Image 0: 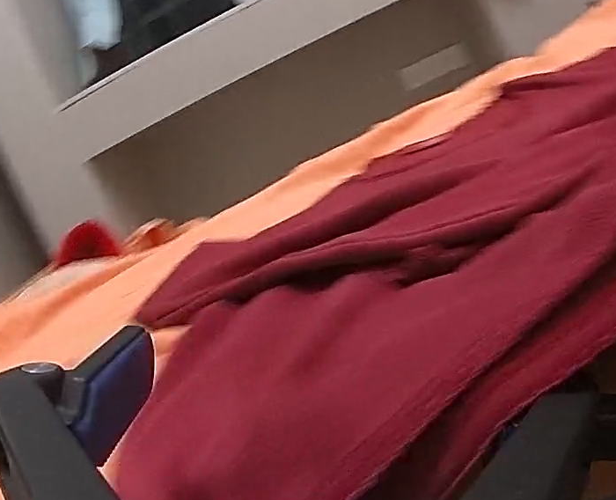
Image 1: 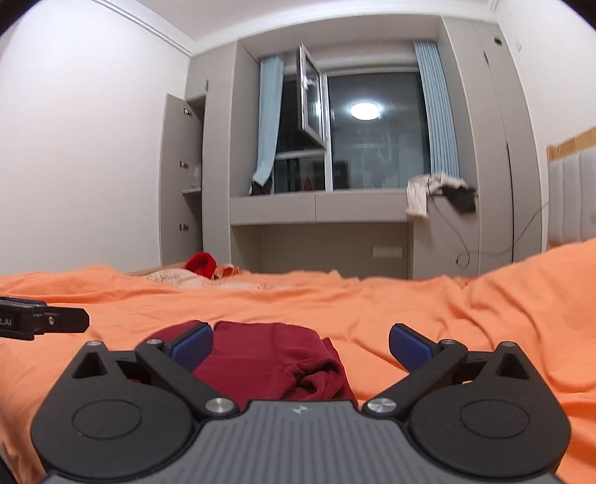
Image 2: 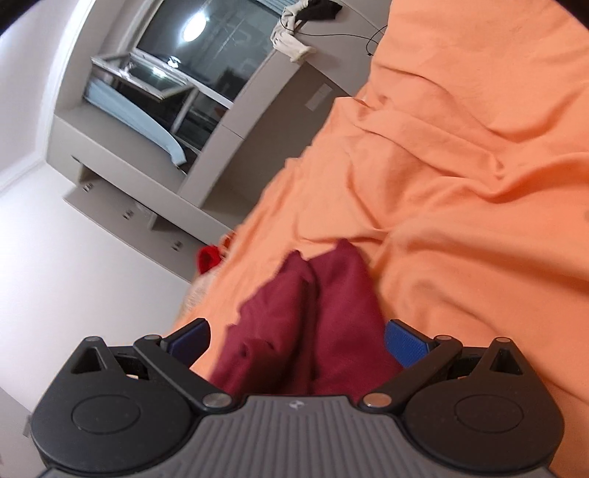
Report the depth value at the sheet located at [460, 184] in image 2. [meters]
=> About 0.19m
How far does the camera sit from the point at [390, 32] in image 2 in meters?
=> About 0.33m
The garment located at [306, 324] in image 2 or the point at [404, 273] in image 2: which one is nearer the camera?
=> The point at [404, 273] in image 2
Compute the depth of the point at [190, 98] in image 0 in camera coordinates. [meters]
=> About 2.02m
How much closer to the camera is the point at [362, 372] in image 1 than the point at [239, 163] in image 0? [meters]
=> 2.24m
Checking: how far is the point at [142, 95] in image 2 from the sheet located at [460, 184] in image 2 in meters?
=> About 2.90m
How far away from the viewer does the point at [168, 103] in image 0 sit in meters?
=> About 2.03m
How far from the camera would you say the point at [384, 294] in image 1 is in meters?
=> About 0.67m
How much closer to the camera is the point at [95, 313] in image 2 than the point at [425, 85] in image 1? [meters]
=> 0.40m
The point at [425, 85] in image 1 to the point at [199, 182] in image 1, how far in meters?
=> About 2.31m
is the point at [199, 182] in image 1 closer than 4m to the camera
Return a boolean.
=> True
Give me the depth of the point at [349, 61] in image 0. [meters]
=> About 2.43m
